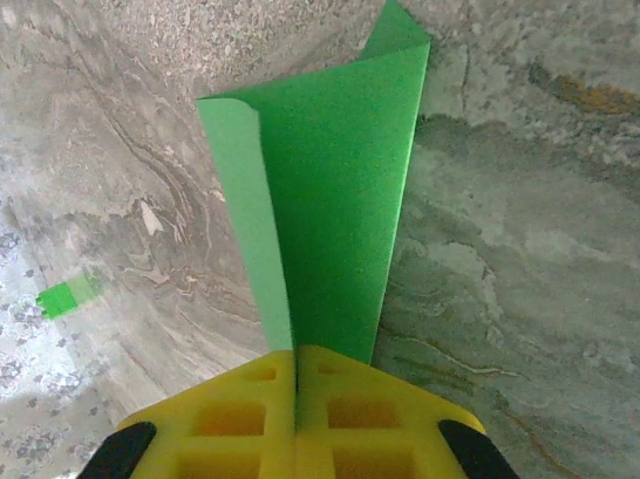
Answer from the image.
To line the gripper up with the green paper located at (311, 148) in its own frame, it must move 40 mm up.
The lateral shift required before the jaws line up with the green paper located at (311, 148) is 3 mm to the right.
The gripper's remaining advance to be level with the green paper located at (311, 148) is 24 mm.
